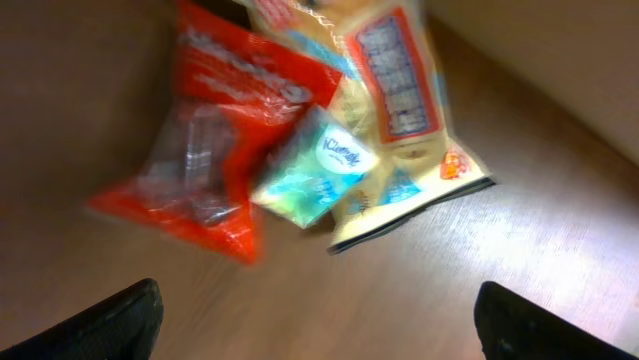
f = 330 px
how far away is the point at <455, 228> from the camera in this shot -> 280 mm
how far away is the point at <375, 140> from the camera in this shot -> 226 mm
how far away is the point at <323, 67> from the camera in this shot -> 200 mm
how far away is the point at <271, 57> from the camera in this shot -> 192 mm
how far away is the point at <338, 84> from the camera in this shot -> 207 mm
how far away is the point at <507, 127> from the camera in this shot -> 285 mm
